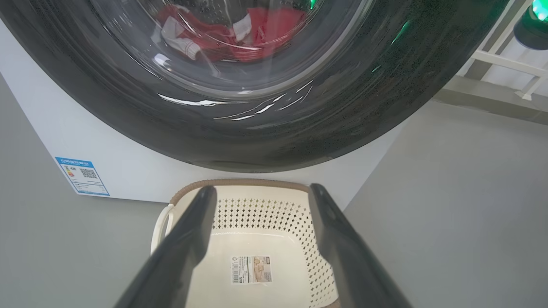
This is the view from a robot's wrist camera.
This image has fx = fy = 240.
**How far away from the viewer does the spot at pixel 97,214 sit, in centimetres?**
47.5 cm.

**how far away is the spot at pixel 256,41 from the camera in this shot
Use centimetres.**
That's 35.3 cm.

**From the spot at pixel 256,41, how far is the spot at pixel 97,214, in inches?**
About 18.8 in, straight-line.

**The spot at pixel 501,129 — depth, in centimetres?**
Roughly 104.5 cm.

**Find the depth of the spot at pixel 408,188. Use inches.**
27.3 in, roughly.

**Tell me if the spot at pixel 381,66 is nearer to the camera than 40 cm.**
yep

